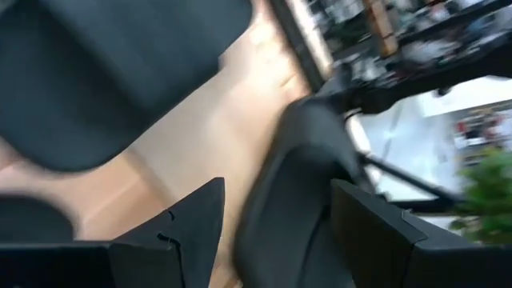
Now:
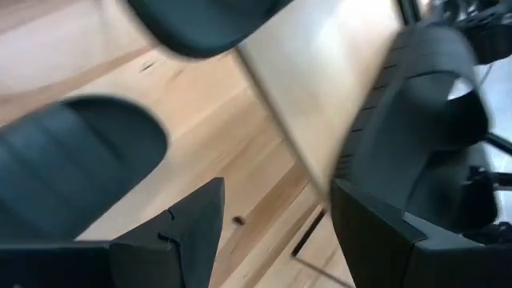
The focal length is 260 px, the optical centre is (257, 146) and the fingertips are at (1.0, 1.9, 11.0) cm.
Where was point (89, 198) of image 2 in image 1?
out of view
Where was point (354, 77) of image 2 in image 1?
[247, 152]
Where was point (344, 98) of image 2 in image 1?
[237, 172]
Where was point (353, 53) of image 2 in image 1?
[243, 132]
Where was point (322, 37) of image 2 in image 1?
[211, 123]
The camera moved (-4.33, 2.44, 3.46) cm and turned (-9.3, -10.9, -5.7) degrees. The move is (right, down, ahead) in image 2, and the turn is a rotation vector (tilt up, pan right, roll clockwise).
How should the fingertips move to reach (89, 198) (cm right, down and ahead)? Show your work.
In image 1: out of view, so can't triangulate
Depth ≈ 18.3 cm
Right of the camera ≈ -12.0 cm
Down from the camera ≈ 3.7 cm
From the fingertips = (right, down, depth) - fingertips = (-12.0, 3.7, 18.3) - (1.0, 1.9, 11.0) = (-13.0, 1.8, 7.3) cm
If I closed now, would that point be between the fingertips? no
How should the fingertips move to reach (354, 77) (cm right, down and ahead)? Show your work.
In image 1: (247, 152)
Lens distortion: small
Corrected for the turn = (247, 152) rotated by (9.3, 10.9, 5.7) degrees = (299, 111)
Shift in x = 299 - 354 = -55 px
Pixels from centre = 299 - 257 = 42 px
Depth = (focal length · move right - pixels from centre · move ahead) / shift = (260 · (-4.33) - 42 · 3.46) / (-55) = (-1125.8 - 145.32) / (-55) = -1271.12 / (-55) = 23.1 cm
Right of the camera = (x - centre x) · depth / focal length = (354 - 257) · 23.1 / 260 = 8.6 cm
Down from the camera = (y - centre y) · depth / focal length = (77 - 146) · 23.1 / 260 = -6.1 cm
From the fingertips = (right, down, depth) - fingertips = (8.6, -6.1, 23.1) - (1.0, 1.9, 11.0) = (7.6, -8.0, 12.1) cm
If I closed now, would that point be between the fingertips? no
